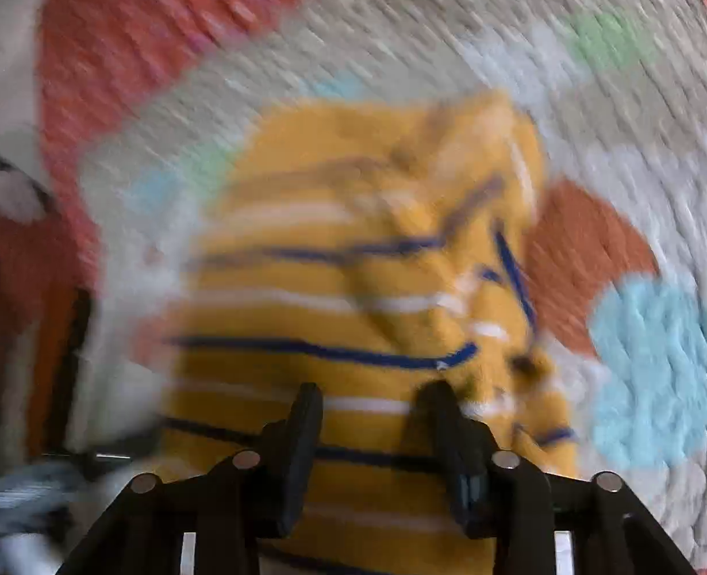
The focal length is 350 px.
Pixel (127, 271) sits 449 mm from the camera.
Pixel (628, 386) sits 111 mm from the camera.
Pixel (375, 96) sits 287 mm from the camera.
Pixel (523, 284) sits 149 mm from the camera.
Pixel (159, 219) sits 424 mm from the camera.
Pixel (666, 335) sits 109 mm from the camera.
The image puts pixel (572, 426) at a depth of 114 mm.
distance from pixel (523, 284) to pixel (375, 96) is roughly 226 mm
